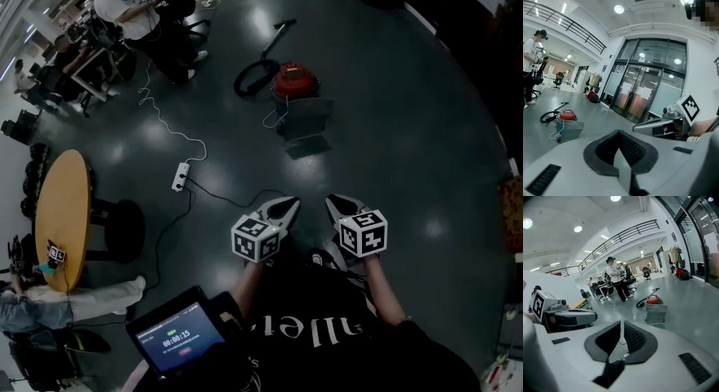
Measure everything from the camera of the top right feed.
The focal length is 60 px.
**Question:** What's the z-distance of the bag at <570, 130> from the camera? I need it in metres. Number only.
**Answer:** 0.57

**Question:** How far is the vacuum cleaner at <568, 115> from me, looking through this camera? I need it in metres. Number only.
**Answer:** 0.64

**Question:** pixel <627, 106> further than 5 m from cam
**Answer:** No

